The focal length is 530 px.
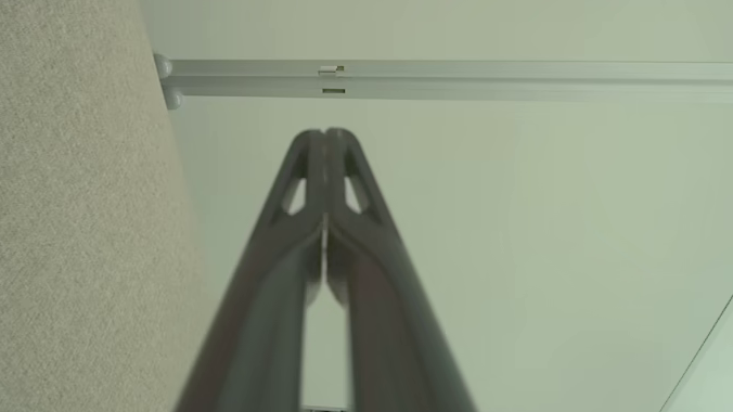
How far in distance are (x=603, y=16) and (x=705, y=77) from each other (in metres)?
0.17

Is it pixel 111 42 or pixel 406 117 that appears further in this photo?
pixel 406 117

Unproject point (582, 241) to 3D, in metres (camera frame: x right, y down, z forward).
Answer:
(0.356, 0.054, 0.938)

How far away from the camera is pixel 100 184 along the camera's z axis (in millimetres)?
309

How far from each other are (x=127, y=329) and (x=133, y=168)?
109 millimetres

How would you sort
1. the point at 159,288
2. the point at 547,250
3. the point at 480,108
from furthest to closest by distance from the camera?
1. the point at 547,250
2. the point at 480,108
3. the point at 159,288

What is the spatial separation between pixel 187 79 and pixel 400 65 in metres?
0.30

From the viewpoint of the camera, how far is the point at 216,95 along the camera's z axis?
0.75 metres

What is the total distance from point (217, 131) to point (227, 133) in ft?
0.05

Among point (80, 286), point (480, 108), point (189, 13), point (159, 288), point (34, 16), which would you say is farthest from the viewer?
point (480, 108)

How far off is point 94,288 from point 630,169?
770 mm

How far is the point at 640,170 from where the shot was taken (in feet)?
2.73

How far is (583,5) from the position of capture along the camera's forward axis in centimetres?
65.3

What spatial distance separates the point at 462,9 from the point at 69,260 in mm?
547

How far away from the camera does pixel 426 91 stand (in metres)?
0.74

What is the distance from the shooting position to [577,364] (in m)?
1.17

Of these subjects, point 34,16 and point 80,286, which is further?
point 80,286

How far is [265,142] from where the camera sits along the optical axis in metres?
0.81

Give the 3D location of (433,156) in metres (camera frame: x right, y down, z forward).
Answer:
(0.102, -0.077, 0.825)

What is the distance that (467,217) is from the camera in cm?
91.0

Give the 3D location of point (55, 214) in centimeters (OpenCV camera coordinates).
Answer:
(-16.1, 0.6, 26.2)

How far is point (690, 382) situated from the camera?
47.15 inches

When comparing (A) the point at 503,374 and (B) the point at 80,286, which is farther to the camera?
(A) the point at 503,374
